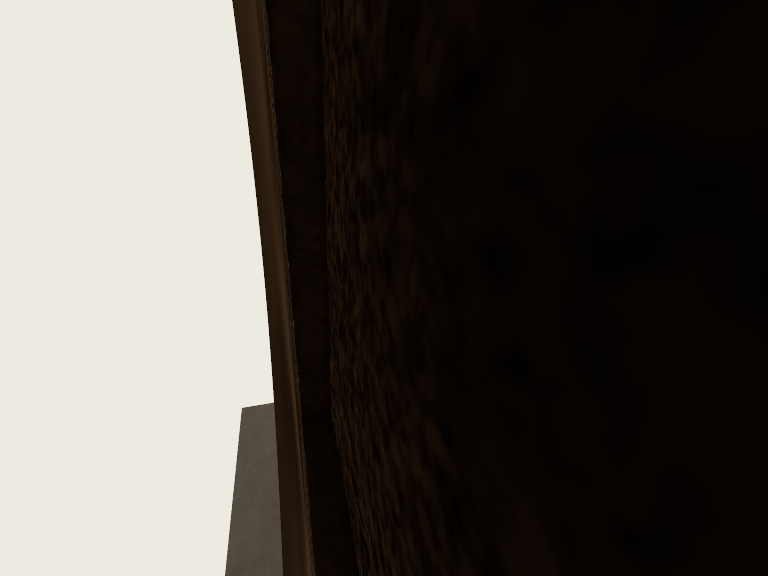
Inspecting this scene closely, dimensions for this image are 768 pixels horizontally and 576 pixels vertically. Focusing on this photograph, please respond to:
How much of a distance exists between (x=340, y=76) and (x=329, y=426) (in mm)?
1526

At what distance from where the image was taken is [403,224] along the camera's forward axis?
43.7 cm

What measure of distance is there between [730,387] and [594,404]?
0.063m

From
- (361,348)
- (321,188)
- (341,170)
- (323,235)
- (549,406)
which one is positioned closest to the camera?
(549,406)

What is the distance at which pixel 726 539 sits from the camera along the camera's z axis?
4.91 inches

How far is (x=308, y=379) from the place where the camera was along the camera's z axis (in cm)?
160.2

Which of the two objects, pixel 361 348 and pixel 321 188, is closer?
pixel 361 348

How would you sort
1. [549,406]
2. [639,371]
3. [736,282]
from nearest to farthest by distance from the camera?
[736,282] → [639,371] → [549,406]

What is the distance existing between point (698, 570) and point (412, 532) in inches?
18.43

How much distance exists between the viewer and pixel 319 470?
149.8 centimetres

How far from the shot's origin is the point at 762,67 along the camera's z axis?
0.105 m

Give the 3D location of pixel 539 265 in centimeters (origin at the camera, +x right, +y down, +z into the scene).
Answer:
(9.6, -1.4, 20.6)

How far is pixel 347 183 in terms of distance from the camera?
78.4 cm

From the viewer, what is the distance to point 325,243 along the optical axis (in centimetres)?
128.9

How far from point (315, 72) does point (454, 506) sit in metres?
1.139

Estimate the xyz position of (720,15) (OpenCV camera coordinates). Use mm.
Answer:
(115, -93, 114)

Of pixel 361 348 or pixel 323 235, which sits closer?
pixel 361 348

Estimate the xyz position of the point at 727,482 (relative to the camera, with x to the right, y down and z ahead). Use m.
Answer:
(0.127, 0.072, 0.123)

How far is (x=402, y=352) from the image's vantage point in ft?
1.596

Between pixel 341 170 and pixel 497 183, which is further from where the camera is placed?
pixel 341 170

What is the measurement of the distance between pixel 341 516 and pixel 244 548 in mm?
363

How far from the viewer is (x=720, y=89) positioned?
116 mm

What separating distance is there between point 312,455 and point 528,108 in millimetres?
1677
